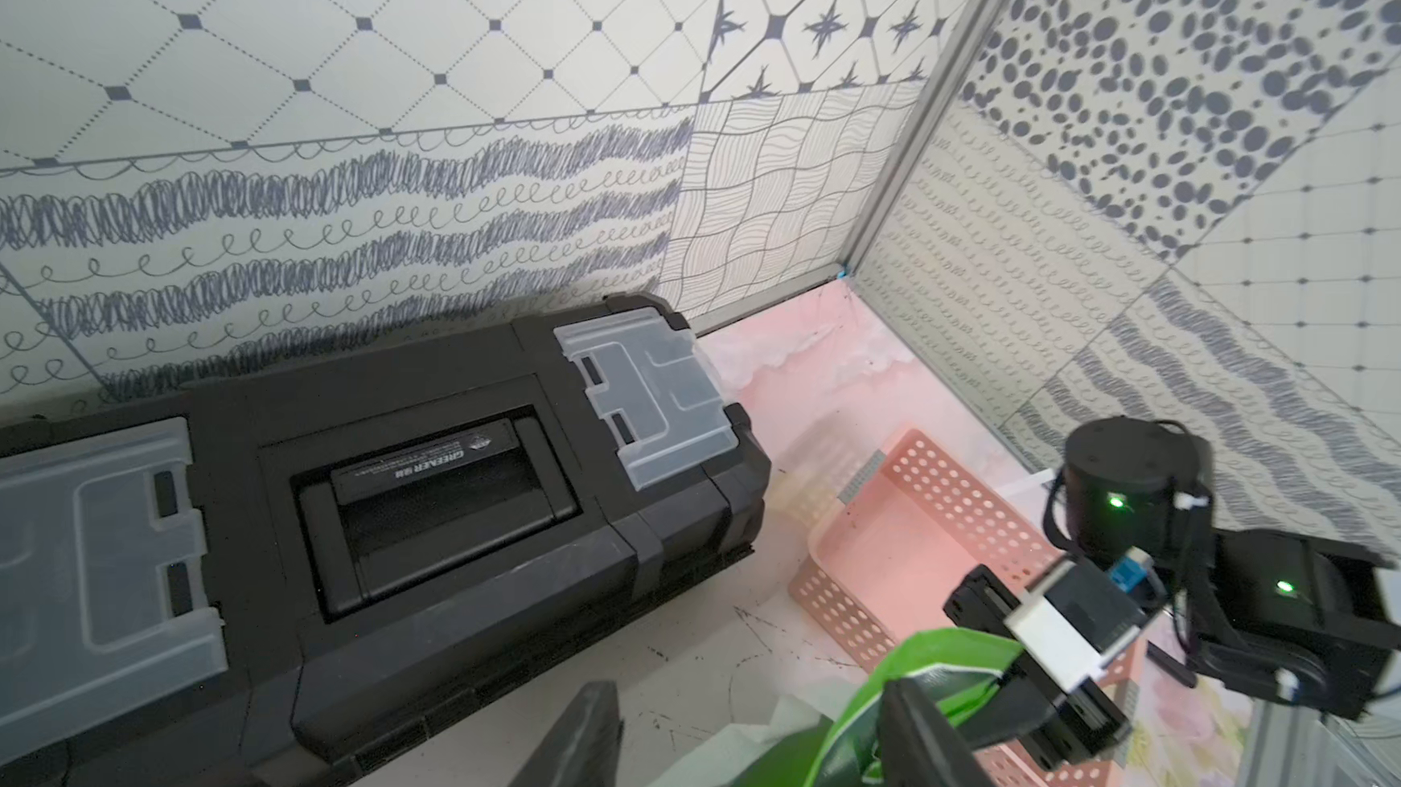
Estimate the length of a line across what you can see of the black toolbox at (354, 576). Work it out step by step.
Physical size: about 20.8 cm
Edges: (306, 363), (395, 755)
Apparent size = sqrt((395 - 306)^2 + (755 - 363)^2) = 402 px
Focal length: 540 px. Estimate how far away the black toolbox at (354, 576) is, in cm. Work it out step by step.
Depth = focal length * physical size / apparent size = 540 * 20.8 / 402 = 27.9 cm
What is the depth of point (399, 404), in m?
0.31
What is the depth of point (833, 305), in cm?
79.2
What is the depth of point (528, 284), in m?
0.48
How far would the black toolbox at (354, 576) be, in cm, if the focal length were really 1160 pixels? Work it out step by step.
Depth = focal length * physical size / apparent size = 1160 * 20.8 / 402 = 60.0 cm
